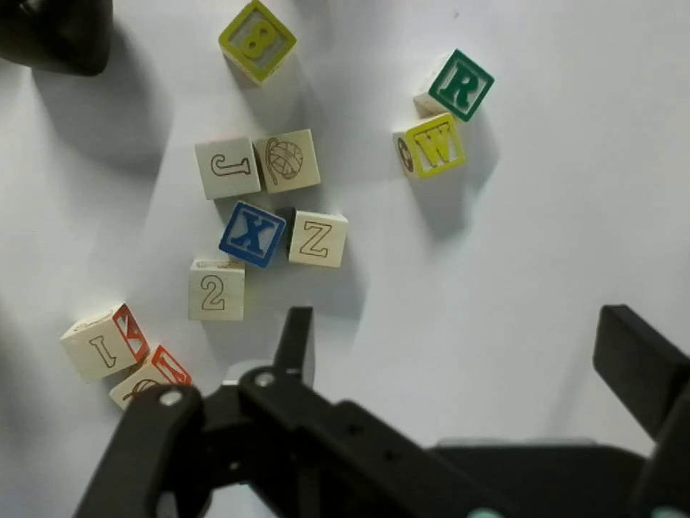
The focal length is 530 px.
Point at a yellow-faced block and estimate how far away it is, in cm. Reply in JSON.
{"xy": [429, 146], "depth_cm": 29.9}
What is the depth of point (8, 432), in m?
0.321
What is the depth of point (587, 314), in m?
0.374
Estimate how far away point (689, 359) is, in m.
0.126
